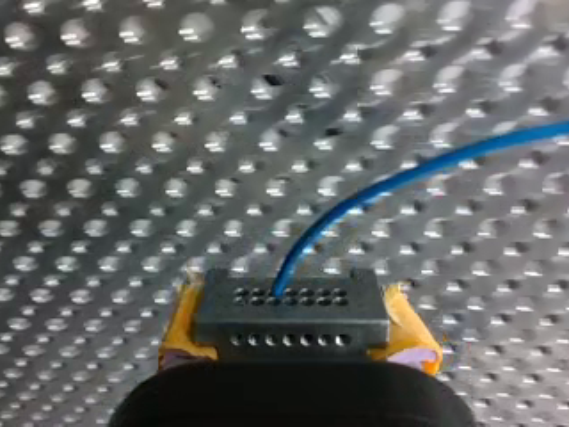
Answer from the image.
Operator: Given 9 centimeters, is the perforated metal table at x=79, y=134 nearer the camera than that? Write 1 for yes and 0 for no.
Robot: 0
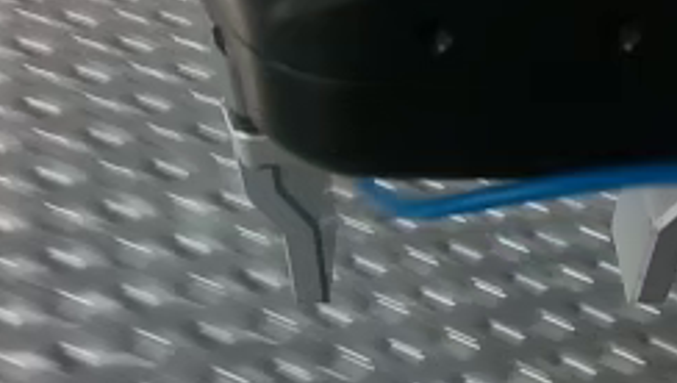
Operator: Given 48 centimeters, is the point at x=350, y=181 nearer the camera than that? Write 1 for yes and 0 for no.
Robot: 1
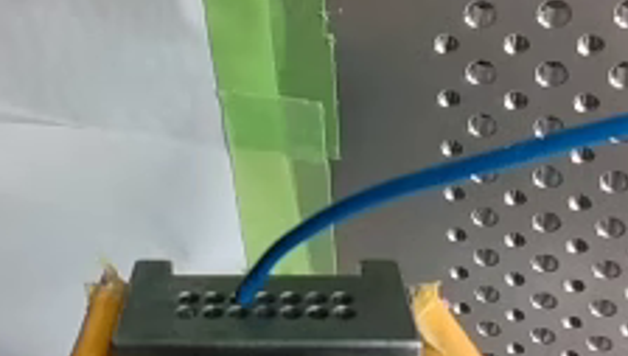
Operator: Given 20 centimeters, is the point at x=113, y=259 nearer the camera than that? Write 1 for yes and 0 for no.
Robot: 0
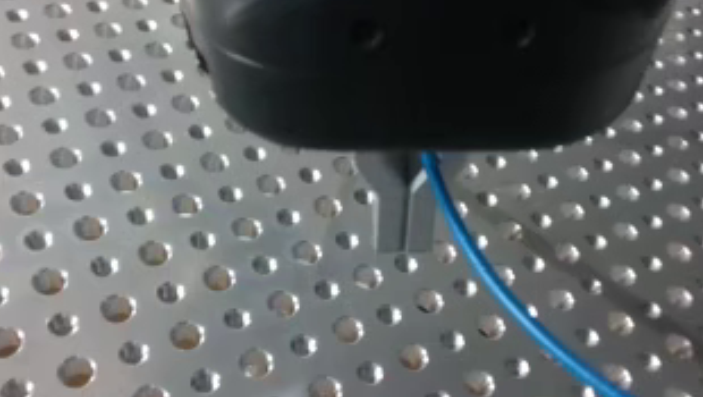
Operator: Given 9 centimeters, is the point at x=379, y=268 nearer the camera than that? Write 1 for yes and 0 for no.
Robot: 0
